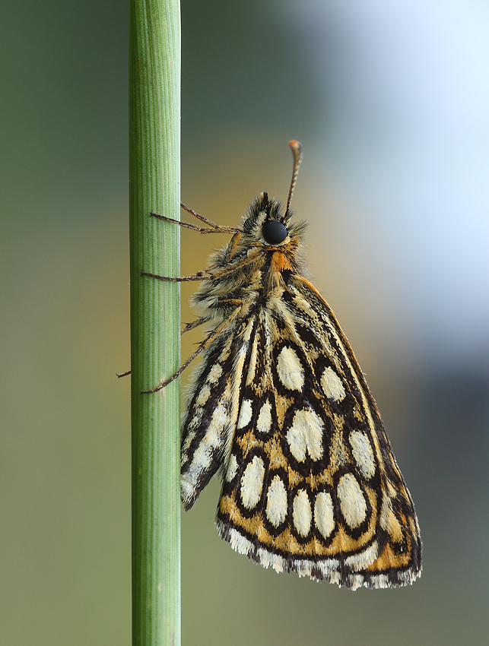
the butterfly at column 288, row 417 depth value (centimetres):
3.5
